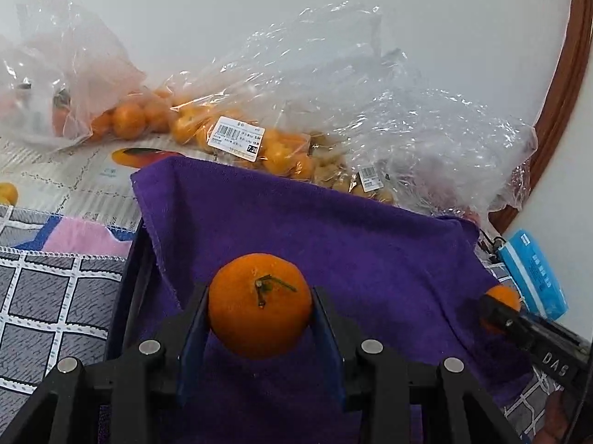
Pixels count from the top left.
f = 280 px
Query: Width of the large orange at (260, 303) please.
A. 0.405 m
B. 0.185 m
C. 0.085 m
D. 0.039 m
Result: D. 0.039 m
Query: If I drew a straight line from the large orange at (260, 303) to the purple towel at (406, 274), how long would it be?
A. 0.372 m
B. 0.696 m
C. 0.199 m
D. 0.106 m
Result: C. 0.199 m
